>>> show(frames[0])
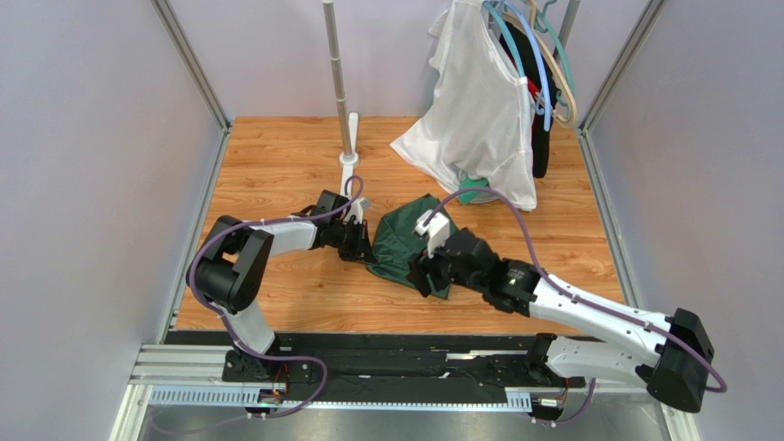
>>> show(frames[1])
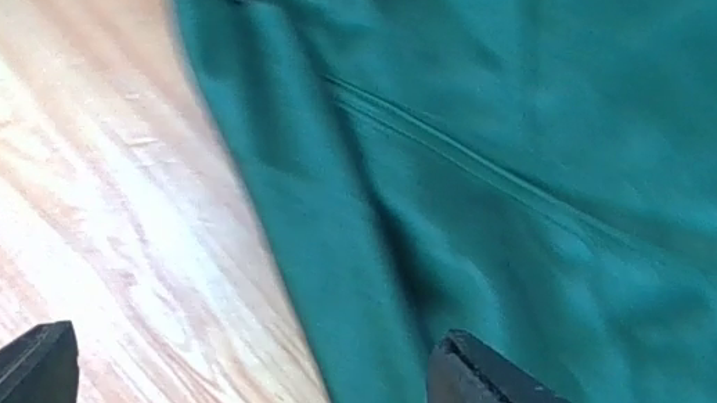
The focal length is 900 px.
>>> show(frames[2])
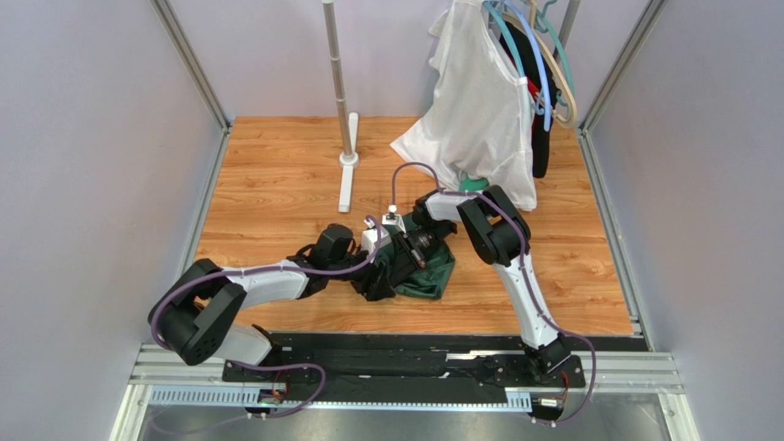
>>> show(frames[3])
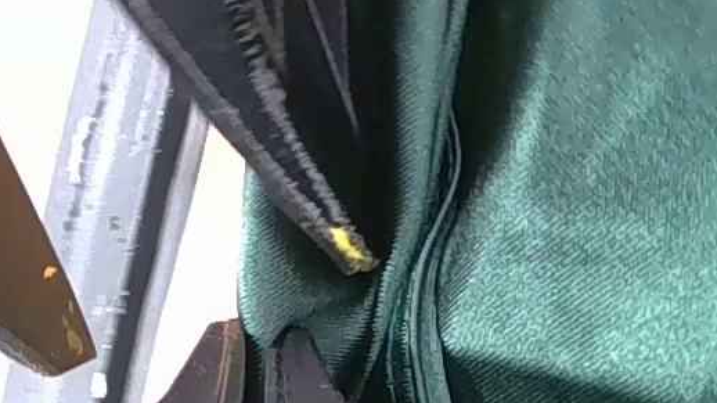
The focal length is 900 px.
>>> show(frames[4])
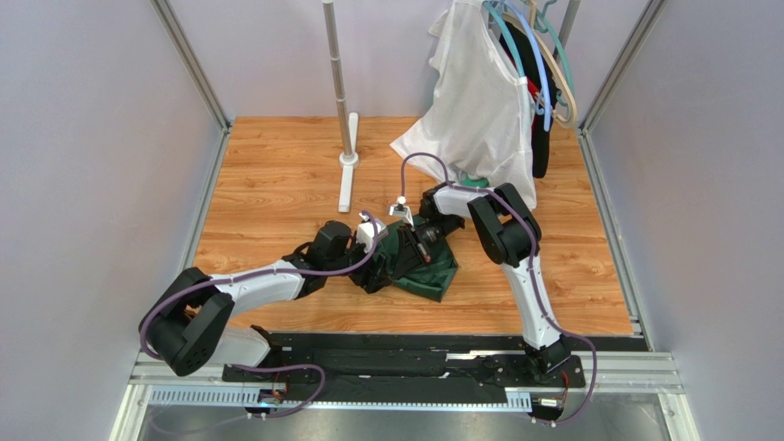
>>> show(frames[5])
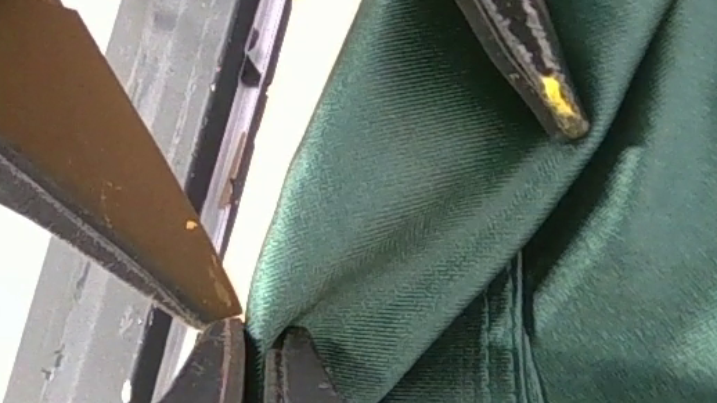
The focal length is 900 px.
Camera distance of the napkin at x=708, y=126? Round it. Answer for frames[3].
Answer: 12 cm.
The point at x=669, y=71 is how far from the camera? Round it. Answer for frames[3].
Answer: 12 cm.
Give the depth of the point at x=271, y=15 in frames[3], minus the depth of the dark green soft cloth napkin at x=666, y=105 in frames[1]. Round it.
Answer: -19 cm.
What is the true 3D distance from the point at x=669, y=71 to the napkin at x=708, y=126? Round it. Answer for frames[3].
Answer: 1 cm.
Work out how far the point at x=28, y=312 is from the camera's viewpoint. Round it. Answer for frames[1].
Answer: 30 cm.
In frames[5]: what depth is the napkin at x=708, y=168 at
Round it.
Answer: 15 cm.
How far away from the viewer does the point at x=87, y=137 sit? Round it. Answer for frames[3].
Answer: 35 cm.
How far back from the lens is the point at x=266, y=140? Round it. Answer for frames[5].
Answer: 28 cm.
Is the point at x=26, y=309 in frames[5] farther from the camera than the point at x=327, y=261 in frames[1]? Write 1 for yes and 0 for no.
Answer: 1
